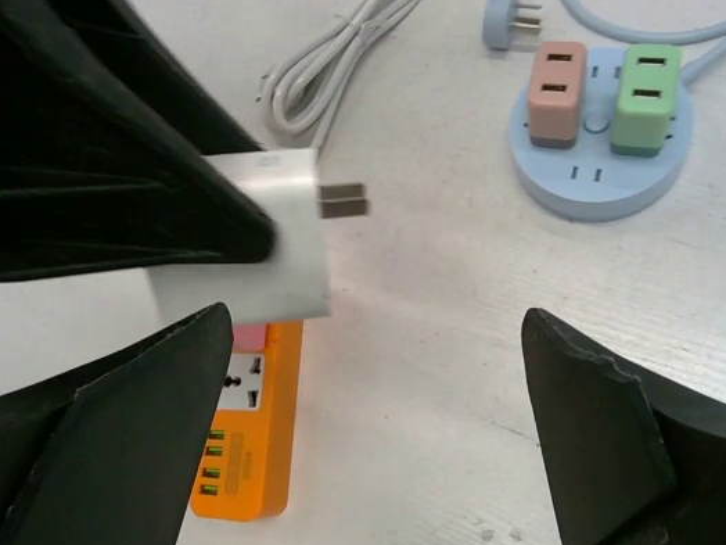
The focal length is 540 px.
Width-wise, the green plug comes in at three centimetres.
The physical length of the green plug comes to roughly six centimetres.
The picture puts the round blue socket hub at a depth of thirty centimetres.
